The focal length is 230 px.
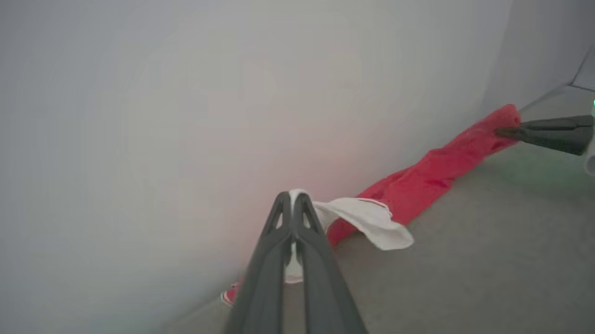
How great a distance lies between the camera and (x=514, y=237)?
208mm

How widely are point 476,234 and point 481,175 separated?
0.099m

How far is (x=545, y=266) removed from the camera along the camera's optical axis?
181 millimetres

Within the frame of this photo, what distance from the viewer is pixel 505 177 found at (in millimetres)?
268

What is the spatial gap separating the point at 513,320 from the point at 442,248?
0.238 feet

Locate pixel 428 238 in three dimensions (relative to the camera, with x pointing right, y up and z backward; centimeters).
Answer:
(13.7, -8.1, -23.2)

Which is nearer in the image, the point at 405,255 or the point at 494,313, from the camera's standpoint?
the point at 494,313

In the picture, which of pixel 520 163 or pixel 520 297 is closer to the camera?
pixel 520 297

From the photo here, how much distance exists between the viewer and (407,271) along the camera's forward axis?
0.211m

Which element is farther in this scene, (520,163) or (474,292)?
(520,163)

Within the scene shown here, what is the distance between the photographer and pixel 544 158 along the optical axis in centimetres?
27.4

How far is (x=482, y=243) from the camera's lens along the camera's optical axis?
212 millimetres

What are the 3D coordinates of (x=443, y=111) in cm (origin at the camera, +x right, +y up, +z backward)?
(25.8, 8.7, -39.1)

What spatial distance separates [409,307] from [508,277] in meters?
0.090

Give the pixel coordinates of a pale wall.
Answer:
[186, 115]

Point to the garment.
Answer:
[432,171]

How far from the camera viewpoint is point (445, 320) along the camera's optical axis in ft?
0.569

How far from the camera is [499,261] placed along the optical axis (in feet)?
0.639

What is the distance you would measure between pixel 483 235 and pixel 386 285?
0.111 metres
